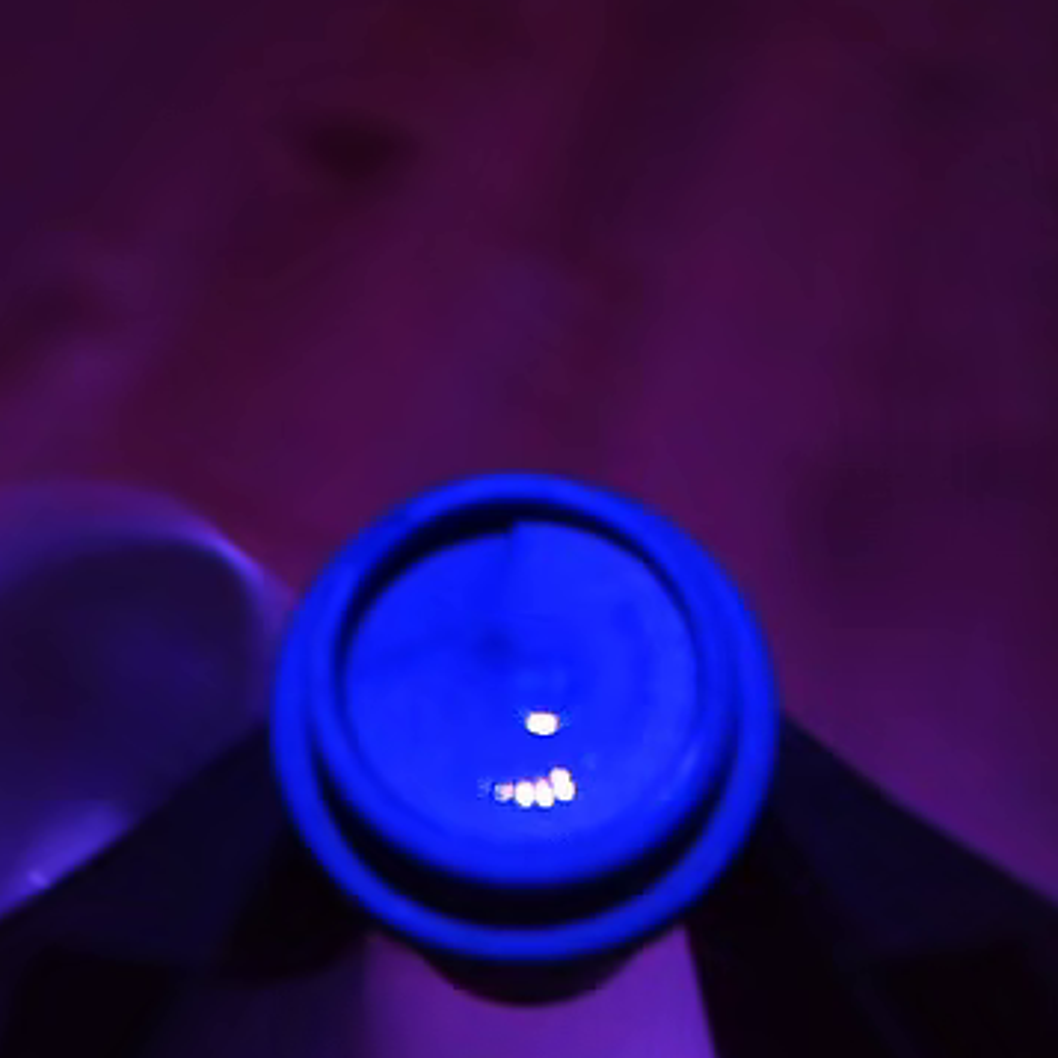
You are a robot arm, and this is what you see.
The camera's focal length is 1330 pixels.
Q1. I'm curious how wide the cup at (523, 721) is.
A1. 32 mm

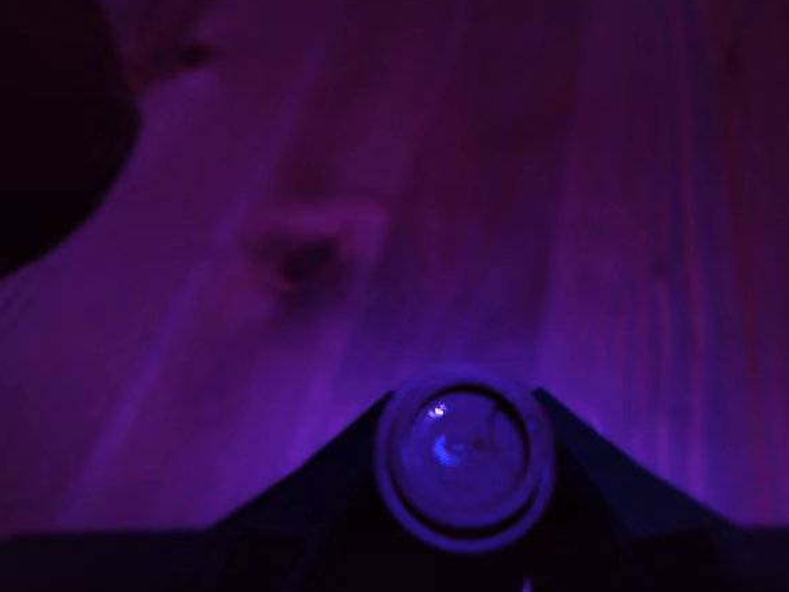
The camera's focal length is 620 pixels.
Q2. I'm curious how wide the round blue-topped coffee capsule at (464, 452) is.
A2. 28 mm

